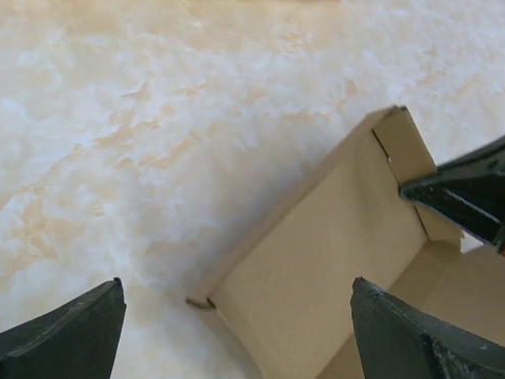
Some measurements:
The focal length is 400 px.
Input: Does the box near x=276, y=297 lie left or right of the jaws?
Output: right
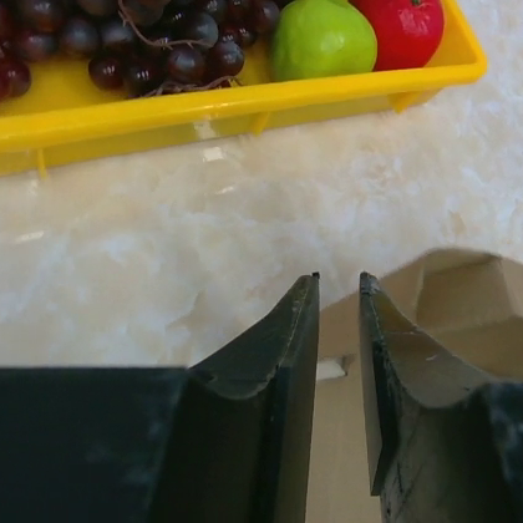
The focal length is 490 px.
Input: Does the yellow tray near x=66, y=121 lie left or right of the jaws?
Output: left
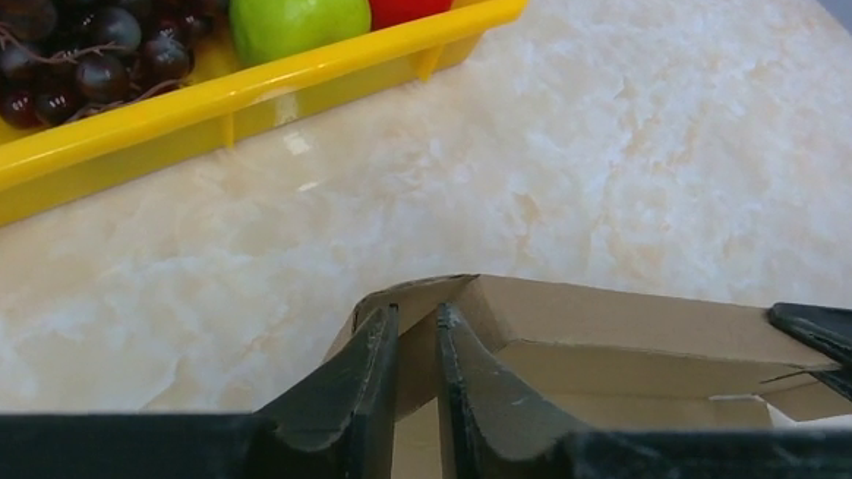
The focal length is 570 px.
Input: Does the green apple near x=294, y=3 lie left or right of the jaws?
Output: left
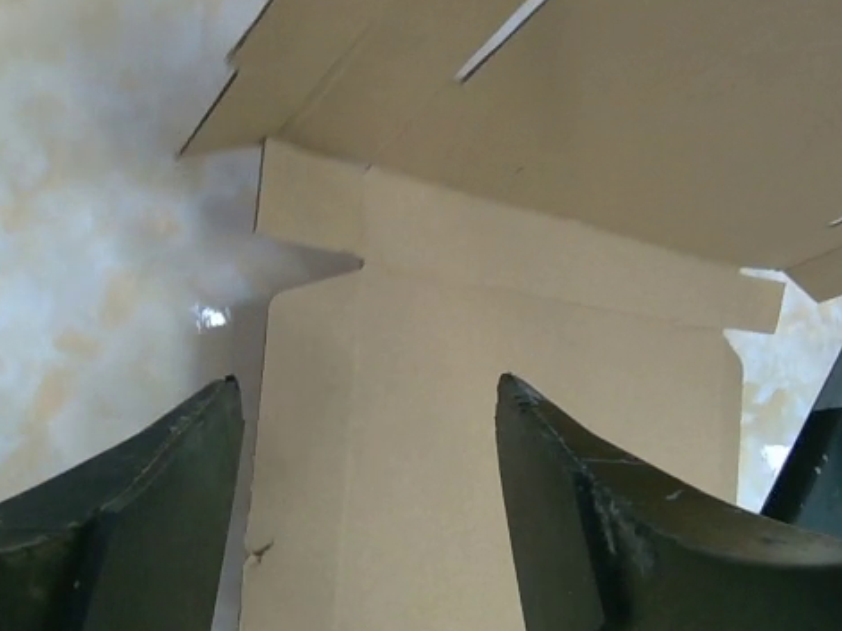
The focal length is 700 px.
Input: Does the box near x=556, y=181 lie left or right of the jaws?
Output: right
